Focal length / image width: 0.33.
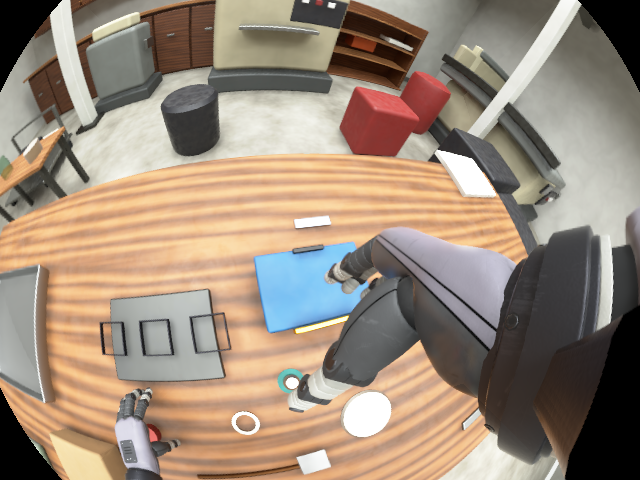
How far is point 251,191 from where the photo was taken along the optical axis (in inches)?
20.10

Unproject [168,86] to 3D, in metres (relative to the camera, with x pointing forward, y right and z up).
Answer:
(1.923, -2.180, 2.209)

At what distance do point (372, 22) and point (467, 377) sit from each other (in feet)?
15.538

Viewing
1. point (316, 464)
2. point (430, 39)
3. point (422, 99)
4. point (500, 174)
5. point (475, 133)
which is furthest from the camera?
point (430, 39)

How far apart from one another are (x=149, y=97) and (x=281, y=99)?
1887 mm

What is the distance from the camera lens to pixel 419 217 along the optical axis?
24.33 inches

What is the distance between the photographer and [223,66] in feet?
5.784

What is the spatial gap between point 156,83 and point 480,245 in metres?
3.916

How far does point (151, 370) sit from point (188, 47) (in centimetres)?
394.5

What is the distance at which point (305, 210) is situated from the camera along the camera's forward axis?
52.3cm

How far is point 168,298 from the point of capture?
1.109ft

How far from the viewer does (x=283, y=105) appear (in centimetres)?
206.3

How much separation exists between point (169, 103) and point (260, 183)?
1377 millimetres

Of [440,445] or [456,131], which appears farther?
[456,131]

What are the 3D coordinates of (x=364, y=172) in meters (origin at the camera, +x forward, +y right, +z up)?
(0.644, 0.142, 0.215)

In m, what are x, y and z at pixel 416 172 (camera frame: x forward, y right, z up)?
(0.729, 0.370, 0.259)

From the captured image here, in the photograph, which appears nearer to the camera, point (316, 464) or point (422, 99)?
point (316, 464)

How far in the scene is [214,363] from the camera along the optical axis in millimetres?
312

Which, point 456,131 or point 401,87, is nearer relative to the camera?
point 456,131

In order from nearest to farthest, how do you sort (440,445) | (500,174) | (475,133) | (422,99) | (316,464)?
(316,464) < (440,445) < (500,174) < (475,133) < (422,99)

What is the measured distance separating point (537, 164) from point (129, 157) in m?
3.984

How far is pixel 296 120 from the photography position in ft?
6.438

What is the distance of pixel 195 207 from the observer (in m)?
0.453
